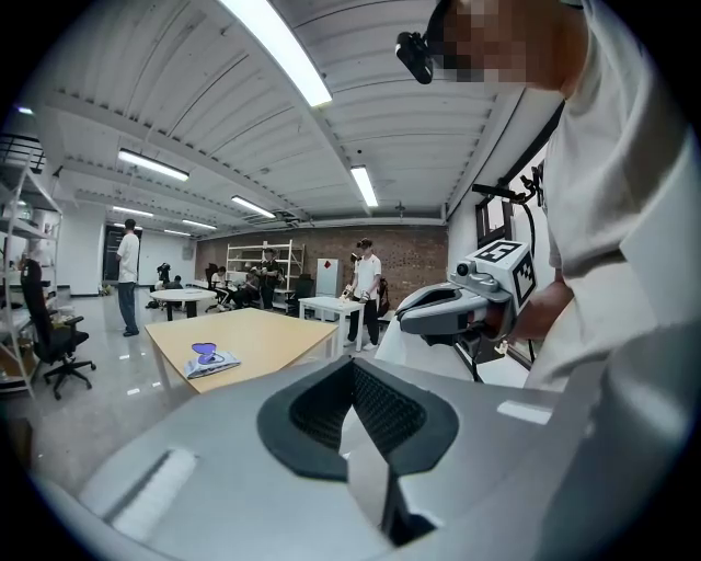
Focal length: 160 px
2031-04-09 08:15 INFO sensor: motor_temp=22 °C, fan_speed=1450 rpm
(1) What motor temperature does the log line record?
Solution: The log line records a motor temperature of 22 °C.
(2) Figure out the depth difference between the spot at x=246, y=252 and the closer spot at x=349, y=125
[centimetres] Roughly is fine. Answer in a sentence.
Solution: The spot at x=246, y=252 sits deeper in the scene than the spot at x=349, y=125, by 311 cm.
(3) How far is the spot at x=420, y=195 away from the pack near x=211, y=361? [centimetres] Roughly is fine. Answer in a sentence.
Solution: The spot at x=420, y=195 and the pack near x=211, y=361 sit about 416 cm from each other.
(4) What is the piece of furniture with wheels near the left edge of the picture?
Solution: It is a black office chair.
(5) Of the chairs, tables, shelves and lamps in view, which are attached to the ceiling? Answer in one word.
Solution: Lamps
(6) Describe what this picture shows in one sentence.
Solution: A fisheye view from a gripper shows a bright indoor workspace with several people, some furniture and a person in a pale shirt close by on the right.
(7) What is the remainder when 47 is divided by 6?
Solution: The remainder is 5
